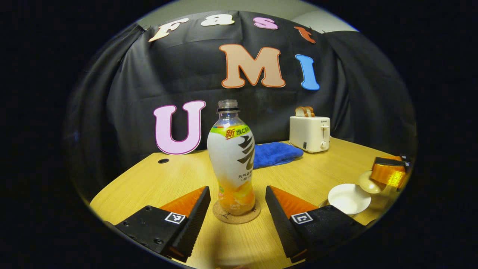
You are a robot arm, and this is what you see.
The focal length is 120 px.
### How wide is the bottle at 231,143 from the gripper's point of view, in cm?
5.0 cm.

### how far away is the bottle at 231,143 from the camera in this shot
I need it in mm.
117 mm.

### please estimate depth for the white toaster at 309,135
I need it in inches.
16.0 in.

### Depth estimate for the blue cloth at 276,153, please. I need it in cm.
39.5 cm.

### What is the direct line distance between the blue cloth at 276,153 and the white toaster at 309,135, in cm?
16.3 cm.

